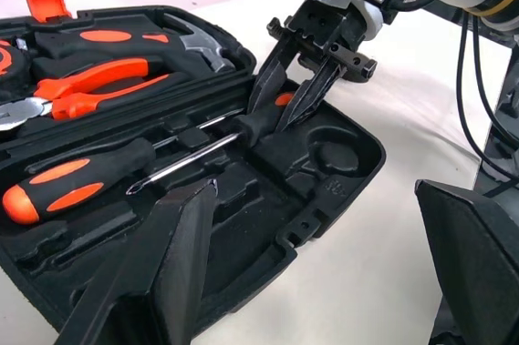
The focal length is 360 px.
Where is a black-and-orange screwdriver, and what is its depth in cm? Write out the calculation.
Location: (52, 192)
Opposite edges: (7, 212), (176, 136)
Size in pixels = √((176 - 7)² + (212 - 136)²) = 185 px
Real size ≈ 10.0 cm
Depth = focal length × real size / size in pixels = 360 × 10.0 / 185 = 19.5 cm
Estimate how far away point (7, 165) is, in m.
0.180
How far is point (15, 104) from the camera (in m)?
0.214
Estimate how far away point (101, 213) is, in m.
0.183
